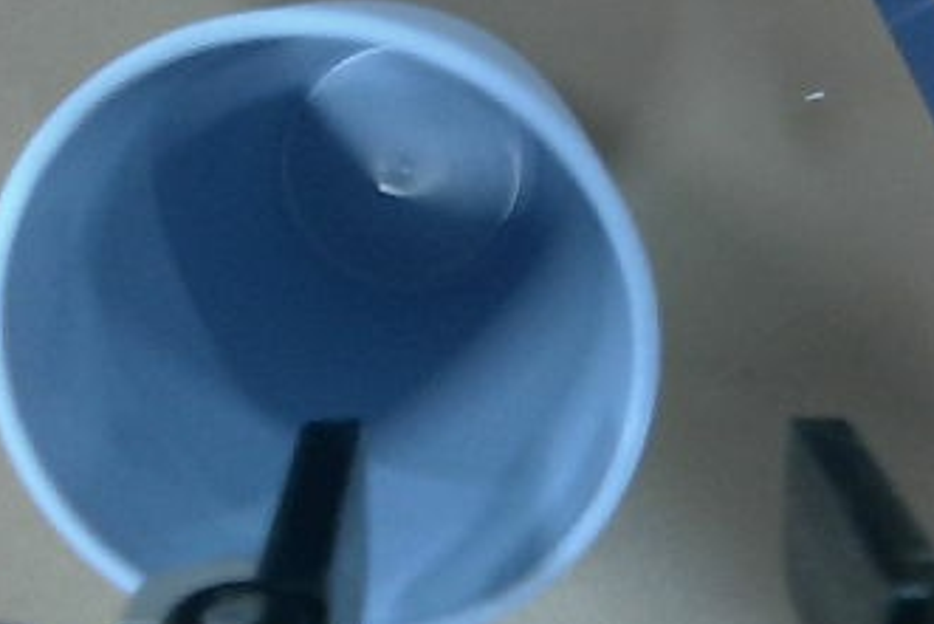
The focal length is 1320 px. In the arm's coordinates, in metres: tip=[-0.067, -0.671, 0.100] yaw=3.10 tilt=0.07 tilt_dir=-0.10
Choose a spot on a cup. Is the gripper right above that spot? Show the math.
Cup: pixel (297, 213)
Spot straight below the gripper: (580, 485)
Error right in the image: about -0.053 m
Error up in the image: about 0.013 m
Image right, in the arm's axes = (cos(yaw), sin(yaw)) = (cos(3.10), sin(3.10)) = (-0.999, 0.042)
Image up, in the arm's axes = (-sin(yaw), cos(yaw)) = (-0.042, -0.999)
Move = error right * image right + error up * image up = -0.053 * (-0.999, 0.042) + 0.013 * (-0.042, -0.999) = (0.052, -0.015) m
New position = tip + move = (-0.067, -0.671) + (0.052, -0.015) = (-0.015, -0.686) m
Distance to move = sqrt(0.052^2 + (-0.015)^2) = 0.054 m
Lined up (within 0.02 m)? 0.054 >= 0.02, so no
